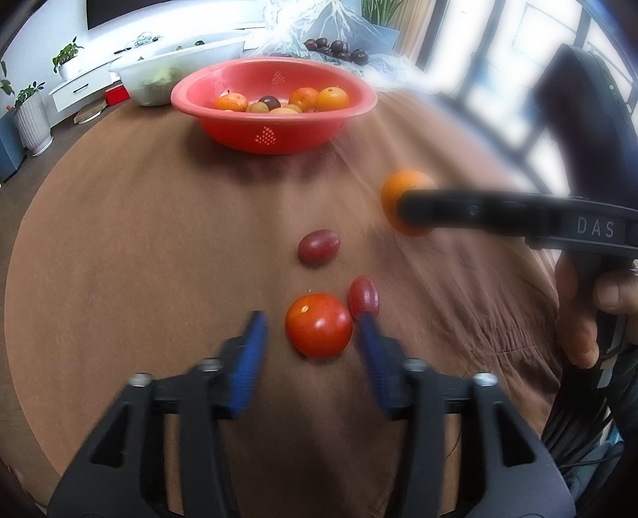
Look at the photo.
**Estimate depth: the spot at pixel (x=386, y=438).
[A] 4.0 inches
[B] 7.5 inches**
[A] 4.0 inches

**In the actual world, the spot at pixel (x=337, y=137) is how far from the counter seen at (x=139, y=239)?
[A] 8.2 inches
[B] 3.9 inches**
[A] 8.2 inches

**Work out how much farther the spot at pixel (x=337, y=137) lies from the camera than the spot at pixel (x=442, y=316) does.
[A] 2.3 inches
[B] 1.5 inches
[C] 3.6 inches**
[C] 3.6 inches

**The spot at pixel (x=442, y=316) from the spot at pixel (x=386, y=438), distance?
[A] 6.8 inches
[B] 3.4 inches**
[B] 3.4 inches

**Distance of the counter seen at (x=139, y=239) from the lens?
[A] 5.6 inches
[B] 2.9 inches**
[A] 5.6 inches

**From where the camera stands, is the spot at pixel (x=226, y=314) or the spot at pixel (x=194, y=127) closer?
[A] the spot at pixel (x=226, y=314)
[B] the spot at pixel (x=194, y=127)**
[A] the spot at pixel (x=226, y=314)

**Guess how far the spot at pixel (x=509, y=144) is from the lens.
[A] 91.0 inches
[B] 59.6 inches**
[B] 59.6 inches

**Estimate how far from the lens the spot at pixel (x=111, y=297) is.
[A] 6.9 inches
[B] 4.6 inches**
[B] 4.6 inches

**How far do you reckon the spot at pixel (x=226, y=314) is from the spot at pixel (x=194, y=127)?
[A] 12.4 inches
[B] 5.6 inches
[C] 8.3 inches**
[C] 8.3 inches

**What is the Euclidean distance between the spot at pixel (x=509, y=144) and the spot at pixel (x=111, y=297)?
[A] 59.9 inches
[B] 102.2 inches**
[B] 102.2 inches

